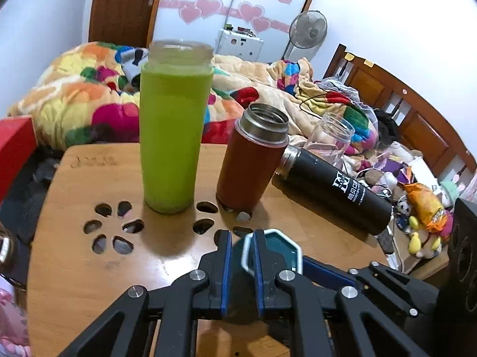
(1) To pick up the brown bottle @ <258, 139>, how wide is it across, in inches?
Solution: approx. 2.2 in
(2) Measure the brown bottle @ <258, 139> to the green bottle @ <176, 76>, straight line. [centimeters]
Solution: approx. 9.3 cm
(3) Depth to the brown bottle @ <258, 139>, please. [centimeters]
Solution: approx. 18.2 cm
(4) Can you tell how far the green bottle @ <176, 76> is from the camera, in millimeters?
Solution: approx. 119 mm
